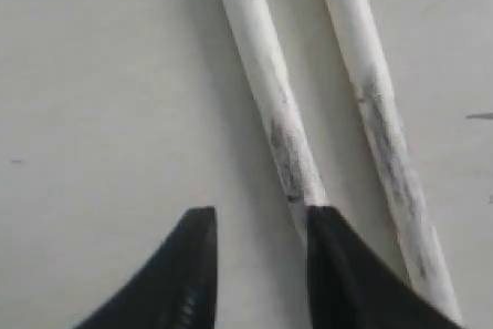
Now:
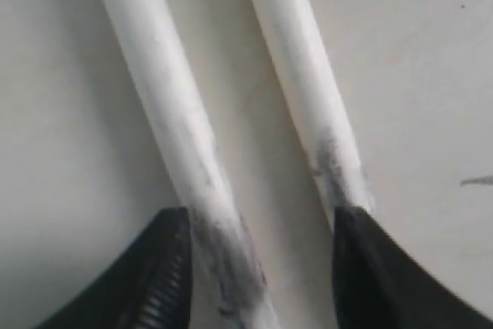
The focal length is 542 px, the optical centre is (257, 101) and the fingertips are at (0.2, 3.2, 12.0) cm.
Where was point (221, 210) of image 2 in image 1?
[293, 123]
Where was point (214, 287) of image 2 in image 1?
[285, 180]
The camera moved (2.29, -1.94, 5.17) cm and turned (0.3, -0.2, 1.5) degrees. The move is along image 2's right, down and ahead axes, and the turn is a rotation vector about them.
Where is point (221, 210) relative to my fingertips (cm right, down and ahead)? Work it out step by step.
Same point in image 1: (293, 123)
Lens distortion: small
With the camera's turn undone = (293, 123) rotated by (-0.3, 0.2, -1.5) degrees = (296, 125)
Shift in y = 125 − 210 = -85 px
Pixels from centre = 125 − 101 = 24 px
Depth = (focal length × move down − pixels from centre × move ahead) / shift = (542 × (-1.94) − 24 × 5.17) / (-85) = (-1051.48 − 124.08) / (-85) = -1175.56 / (-85) = 13.8 cm
Right of the camera = (x − centre x) × depth / focal length = (221 − 257) × 13.8 / 542 = -0.9 cm
Down from the camera = (y − centre y) × depth / focal length = (210 − 101) × 13.8 / 542 = 2.8 cm
From the fingertips = (right, down, depth) − fingertips = (-0.9, 2.8, 13.8) − (0.2, 3.2, 12.0) = (-1.1, -0.4, 1.8) cm
Would closing now pinch that exact spot? no
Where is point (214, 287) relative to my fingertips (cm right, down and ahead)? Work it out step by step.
Same point in image 1: (285, 180)
Lens distortion: small
With the camera's turn undone = (285, 180) rotated by (-0.3, 0.2, -1.5) degrees = (289, 182)
Shift in y = 182 − 287 = -105 px
Pixels from centre = 182 − 101 = 81 px
Depth = (focal length × move down − pixels from centre × move ahead) / shift = (542 × (-1.94) − 81 × 5.17) / (-105) = (-1051.48 − 418.77) / (-105) = -1470.25 / (-105) = 14.0 cm
Right of the camera = (x − centre x) × depth / focal length = (214 − 257) × 14.0 / 542 = -1.1 cm
Down from the camera = (y − centre y) × depth / focal length = (287 − 101) × 14.0 / 542 = 4.8 cm
From the fingertips = (right, down, depth) − fingertips = (-1.1, 4.8, 14.0) − (0.2, 3.2, 12.0) = (-1.3, 1.6, 2.0) cm
Would closing now pinch that exact spot? no
